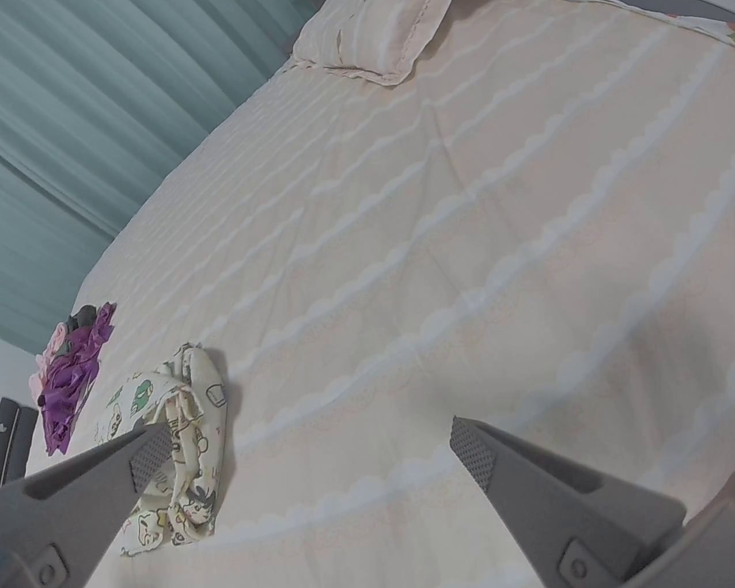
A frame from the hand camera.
**Question:** Order the surface at 125,38 and the surface at 413,518 by distance to the camera: which is closest?
**Answer:** The surface at 413,518

**Question:** Is the surface at 563,253 set back farther from the camera than the surface at 84,405? Yes or no?
**Answer:** No

**Question:** Between the surface at 534,198 and the surface at 413,518, how far is it in centimeters?
**Answer:** 23.3 cm

**Question:** Give me the depth of the surface at 139,533. Report lengths in centimeters.
**Answer:** 19.5 cm

**Question:** Let me know the depth of the surface at 534,198. Report lengths in centimeters.
**Answer:** 21.5 cm

**Question:** Report the depth value at the surface at 262,462. Report lengths in centimeters.
**Answer:** 21.3 cm

